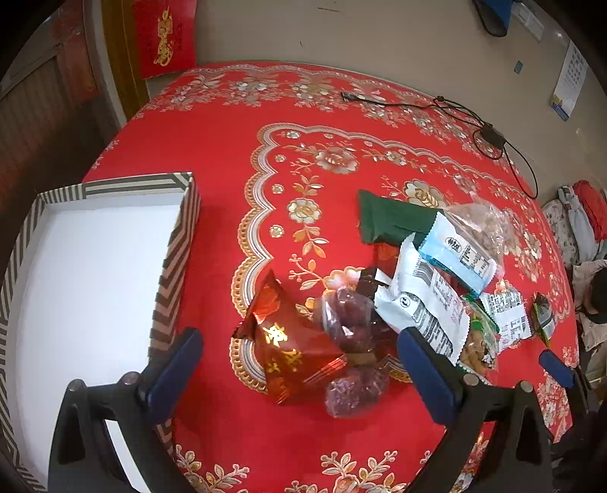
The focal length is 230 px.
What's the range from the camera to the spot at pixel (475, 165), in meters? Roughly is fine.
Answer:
approximately 0.29 meters
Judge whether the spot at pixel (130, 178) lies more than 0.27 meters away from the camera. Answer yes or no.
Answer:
no
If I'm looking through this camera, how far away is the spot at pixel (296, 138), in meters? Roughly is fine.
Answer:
approximately 0.24 meters
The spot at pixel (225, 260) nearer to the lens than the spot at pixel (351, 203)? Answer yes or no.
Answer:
yes
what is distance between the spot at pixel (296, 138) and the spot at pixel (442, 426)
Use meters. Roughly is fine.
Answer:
approximately 0.32 meters
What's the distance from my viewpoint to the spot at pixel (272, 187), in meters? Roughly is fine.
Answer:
approximately 0.20 meters
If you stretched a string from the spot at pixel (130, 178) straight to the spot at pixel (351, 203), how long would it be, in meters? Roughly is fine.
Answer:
approximately 0.19 meters
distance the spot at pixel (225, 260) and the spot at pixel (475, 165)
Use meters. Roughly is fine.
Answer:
approximately 0.42 meters
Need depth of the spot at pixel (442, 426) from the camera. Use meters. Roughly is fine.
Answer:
approximately 0.12 meters
